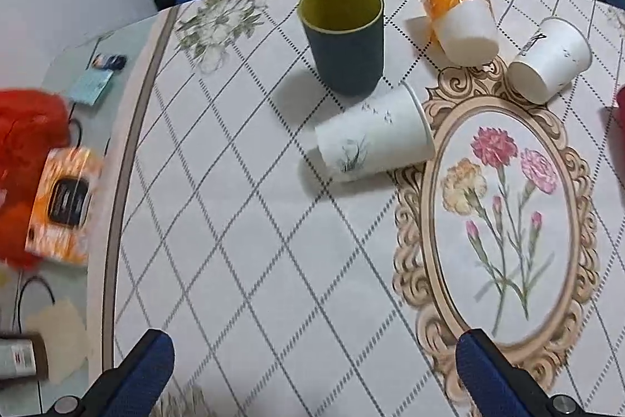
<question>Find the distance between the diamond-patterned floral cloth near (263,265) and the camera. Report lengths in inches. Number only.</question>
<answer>12.4</answer>
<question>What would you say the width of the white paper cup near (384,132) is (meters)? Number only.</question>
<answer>0.059</answer>
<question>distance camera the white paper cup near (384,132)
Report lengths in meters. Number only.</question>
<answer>0.253</answer>
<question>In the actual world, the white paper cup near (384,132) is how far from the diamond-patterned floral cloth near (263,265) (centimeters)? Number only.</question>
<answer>16.0</answer>
